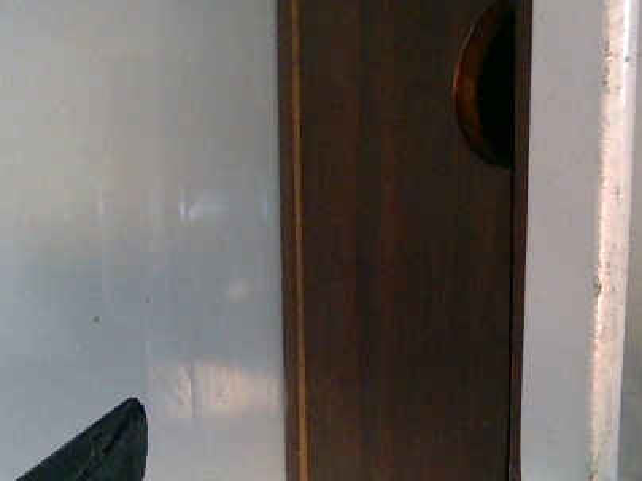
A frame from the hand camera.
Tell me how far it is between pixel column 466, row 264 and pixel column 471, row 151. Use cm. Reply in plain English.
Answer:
Estimated: 2.9 cm.
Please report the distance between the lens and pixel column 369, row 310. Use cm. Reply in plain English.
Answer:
It's about 20.9 cm away.
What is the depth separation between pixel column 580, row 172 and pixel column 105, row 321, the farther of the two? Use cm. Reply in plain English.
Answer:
14.6 cm.
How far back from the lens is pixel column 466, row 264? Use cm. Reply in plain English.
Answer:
It's about 16.5 cm away.
